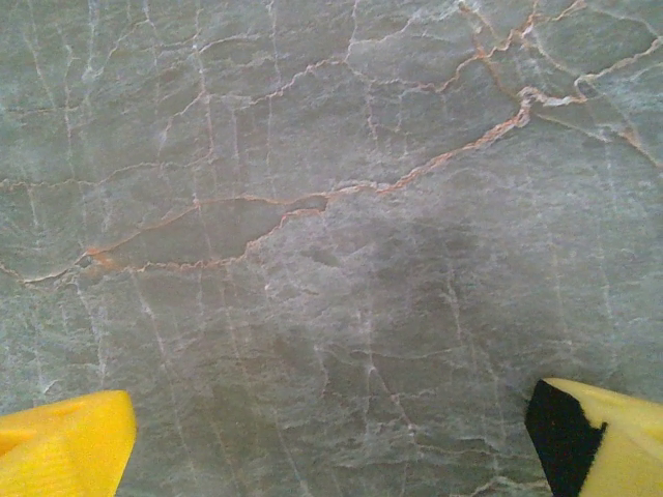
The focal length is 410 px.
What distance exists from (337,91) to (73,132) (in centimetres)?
8.2

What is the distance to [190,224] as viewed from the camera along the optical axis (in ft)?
0.373

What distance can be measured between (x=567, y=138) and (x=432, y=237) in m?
0.039

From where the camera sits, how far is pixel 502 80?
9.8 centimetres

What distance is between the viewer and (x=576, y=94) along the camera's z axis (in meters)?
0.095

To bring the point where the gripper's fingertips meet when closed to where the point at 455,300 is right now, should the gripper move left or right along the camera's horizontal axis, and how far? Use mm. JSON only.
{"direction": "right", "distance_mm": 30}

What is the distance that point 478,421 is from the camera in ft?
0.317

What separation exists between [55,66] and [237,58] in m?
0.061

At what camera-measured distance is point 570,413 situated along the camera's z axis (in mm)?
78

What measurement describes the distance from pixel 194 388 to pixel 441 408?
0.066m

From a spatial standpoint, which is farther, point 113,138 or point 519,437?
point 113,138

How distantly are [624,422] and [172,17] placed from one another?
5.69 inches

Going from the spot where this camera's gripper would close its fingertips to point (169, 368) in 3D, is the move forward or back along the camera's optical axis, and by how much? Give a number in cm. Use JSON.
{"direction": "forward", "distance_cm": 2.0}

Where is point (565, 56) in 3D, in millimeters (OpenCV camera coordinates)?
(57, -46, 96)

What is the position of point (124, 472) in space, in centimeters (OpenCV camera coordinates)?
(-5.8, 6.4, 11.5)

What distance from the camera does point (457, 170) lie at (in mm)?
100

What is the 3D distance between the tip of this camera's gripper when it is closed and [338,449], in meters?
0.019

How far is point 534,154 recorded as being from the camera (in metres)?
0.096

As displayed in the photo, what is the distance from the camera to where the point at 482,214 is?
0.322 ft

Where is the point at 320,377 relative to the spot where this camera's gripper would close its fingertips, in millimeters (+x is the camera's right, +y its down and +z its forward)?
(-3, -2, 11)

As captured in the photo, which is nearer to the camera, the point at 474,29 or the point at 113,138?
the point at 474,29

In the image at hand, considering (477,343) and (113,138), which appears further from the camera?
(113,138)

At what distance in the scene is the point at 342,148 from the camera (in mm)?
106

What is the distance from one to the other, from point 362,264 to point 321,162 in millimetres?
29

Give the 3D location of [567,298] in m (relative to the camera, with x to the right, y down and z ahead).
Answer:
(0.056, 0.011, 0.094)
